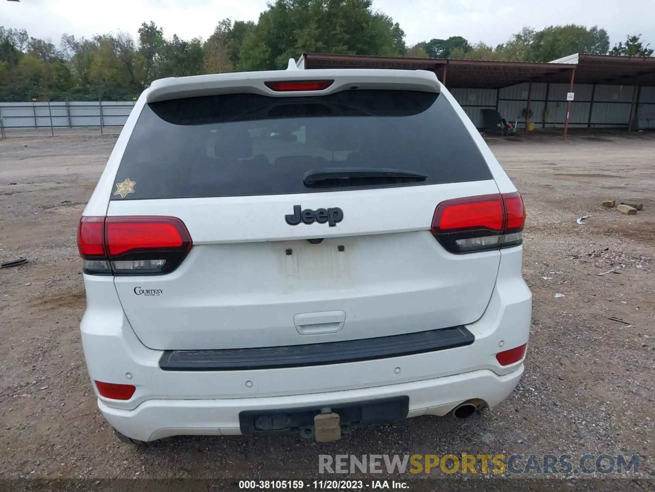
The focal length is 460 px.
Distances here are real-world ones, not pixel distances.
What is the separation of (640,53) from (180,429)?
217 feet

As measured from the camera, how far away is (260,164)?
193 cm

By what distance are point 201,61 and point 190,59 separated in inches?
56.8

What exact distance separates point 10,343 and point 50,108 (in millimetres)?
45509

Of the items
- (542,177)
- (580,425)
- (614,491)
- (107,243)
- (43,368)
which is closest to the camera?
(107,243)

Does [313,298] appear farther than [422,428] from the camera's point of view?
No

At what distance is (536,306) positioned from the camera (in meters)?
4.26

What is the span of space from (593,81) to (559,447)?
40.0 m

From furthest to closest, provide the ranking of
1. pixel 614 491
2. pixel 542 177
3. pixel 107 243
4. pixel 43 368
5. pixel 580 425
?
pixel 542 177 → pixel 43 368 → pixel 580 425 → pixel 614 491 → pixel 107 243

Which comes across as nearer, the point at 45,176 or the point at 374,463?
the point at 374,463

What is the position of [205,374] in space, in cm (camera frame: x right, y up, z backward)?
(-48, -50, -180)

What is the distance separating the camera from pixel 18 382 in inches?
125

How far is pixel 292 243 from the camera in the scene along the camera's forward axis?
6.00 ft

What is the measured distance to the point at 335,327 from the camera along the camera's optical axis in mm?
1893

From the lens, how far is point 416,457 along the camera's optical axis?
2.42m

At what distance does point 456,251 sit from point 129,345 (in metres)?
1.38

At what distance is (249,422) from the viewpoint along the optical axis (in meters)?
1.86

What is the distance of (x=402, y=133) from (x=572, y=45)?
7652cm

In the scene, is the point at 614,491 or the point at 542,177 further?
the point at 542,177

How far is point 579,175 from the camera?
13062 mm

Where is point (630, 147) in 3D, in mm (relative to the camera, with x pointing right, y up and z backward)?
(15745, 5089, -23938)

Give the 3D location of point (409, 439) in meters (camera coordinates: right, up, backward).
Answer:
(0.45, -1.07, -2.55)

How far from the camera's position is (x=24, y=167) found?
16.4 m
